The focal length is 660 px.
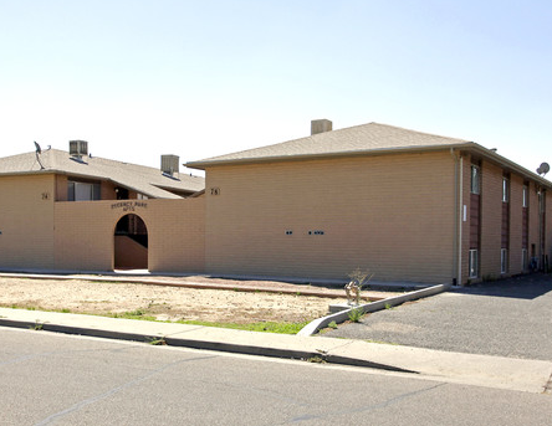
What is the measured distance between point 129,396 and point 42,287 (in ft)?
49.0

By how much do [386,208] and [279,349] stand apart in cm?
1272

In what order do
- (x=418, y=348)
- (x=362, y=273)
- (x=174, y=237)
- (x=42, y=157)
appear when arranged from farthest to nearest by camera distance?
(x=42, y=157) → (x=174, y=237) → (x=362, y=273) → (x=418, y=348)

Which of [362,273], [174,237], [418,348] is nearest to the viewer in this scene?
[418,348]

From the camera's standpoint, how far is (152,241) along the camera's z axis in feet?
89.1

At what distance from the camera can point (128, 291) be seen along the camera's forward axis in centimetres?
1946

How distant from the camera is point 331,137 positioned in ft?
81.9

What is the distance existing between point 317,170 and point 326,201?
1.14 meters

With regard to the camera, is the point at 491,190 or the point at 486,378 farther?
the point at 491,190

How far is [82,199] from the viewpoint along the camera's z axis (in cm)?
3163

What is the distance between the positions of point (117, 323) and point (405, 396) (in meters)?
6.53

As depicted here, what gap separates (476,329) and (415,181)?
9.65m

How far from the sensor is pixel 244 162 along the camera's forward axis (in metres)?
24.2

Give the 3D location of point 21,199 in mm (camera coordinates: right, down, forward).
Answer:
(-11811, -640, 29866)

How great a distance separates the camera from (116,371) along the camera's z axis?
8356 mm

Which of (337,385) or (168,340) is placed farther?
(168,340)

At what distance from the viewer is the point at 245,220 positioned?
2460cm

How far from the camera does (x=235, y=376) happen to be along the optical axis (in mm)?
8234

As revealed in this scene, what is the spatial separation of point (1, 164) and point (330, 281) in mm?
18501

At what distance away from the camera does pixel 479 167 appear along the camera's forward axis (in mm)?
23171

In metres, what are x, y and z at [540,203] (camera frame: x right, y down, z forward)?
(13.47, -0.49, 34.35)

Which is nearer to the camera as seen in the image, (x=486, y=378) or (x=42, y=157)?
(x=486, y=378)

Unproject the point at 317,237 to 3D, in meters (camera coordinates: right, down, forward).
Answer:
(1.45, 0.88, 23.09)
